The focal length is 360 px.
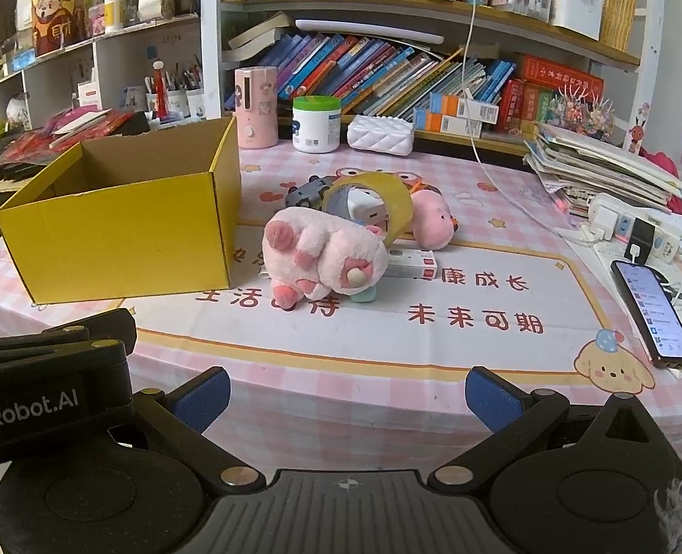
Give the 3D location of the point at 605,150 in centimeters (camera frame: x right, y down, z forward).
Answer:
(43.9, -21.2, 46.4)

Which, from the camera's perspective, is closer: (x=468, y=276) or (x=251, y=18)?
(x=468, y=276)

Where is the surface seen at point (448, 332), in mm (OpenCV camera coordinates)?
(94, 48, 309)

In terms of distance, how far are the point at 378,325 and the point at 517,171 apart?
0.567 meters

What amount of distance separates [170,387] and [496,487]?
0.293m

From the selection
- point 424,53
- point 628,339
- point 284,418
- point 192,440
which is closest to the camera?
point 192,440

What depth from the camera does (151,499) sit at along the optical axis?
1.69 inches

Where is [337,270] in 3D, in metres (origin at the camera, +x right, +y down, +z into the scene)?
(-0.003, -0.005, 0.292)

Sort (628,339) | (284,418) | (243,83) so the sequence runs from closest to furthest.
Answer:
(284,418), (628,339), (243,83)

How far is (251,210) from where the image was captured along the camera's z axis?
18.66 inches

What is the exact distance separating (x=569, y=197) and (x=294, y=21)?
2.271 feet

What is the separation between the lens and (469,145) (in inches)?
27.98

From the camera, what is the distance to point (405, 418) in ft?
0.818

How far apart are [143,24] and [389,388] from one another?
0.986m

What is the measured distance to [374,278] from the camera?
11.90 inches

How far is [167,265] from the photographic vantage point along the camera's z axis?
1.014 ft

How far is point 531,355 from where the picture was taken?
0.288 meters

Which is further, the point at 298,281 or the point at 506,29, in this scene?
the point at 506,29

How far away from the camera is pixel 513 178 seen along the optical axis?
2.106 ft

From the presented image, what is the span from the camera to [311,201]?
414 mm

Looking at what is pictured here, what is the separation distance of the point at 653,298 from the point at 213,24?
897 mm

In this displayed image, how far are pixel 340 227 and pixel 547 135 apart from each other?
44.3 cm
